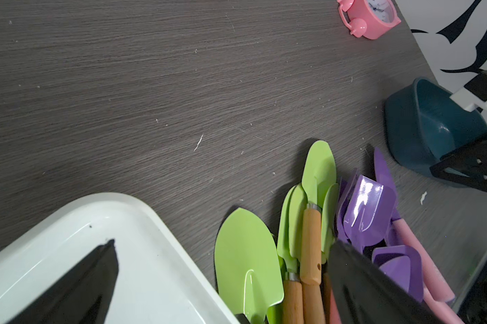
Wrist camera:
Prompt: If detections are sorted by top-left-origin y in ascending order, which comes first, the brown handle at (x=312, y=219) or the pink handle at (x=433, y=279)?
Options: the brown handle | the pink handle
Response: the brown handle

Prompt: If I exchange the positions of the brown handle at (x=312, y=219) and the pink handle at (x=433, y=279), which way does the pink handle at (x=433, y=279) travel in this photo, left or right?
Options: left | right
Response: left

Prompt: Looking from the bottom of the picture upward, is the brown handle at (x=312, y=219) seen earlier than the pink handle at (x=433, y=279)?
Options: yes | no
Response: no

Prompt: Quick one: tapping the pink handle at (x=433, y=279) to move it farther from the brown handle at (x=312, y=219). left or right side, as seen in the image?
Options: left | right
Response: left

